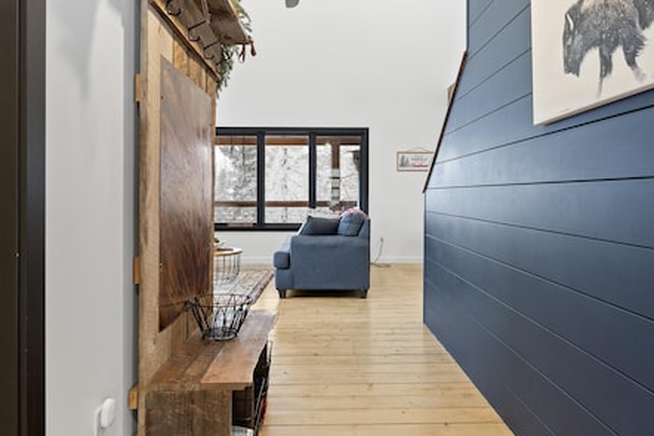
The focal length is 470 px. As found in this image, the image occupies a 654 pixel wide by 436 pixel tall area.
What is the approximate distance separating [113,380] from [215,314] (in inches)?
28.2

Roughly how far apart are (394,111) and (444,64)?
1.12 m

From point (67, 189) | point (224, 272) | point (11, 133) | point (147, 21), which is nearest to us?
point (11, 133)

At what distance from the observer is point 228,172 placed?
7563 millimetres

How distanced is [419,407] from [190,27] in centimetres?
205

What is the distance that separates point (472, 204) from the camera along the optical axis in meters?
2.70

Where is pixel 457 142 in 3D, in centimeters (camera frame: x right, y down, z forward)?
(84, -49, 300)

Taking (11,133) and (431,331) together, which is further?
(431,331)

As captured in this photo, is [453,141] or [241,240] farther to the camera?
[241,240]

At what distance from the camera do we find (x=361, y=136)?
7505 mm

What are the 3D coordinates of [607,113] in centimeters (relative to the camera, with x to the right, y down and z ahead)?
(85, -32, 142)

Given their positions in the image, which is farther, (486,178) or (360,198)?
(360,198)

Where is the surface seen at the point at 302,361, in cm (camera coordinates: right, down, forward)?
(-16, 91, 305)

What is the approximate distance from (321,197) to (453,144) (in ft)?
15.1

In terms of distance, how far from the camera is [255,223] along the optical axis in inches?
298

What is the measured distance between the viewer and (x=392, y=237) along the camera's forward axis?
7.54m

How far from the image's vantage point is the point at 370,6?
739cm

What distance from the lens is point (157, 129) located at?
1.52 meters

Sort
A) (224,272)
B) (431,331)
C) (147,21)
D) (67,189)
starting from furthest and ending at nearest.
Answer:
(224,272), (431,331), (147,21), (67,189)

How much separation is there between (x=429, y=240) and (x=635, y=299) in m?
2.38

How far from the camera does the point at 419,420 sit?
2.27 metres

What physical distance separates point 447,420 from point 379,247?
5.28 m

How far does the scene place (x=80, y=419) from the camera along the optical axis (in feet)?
3.92
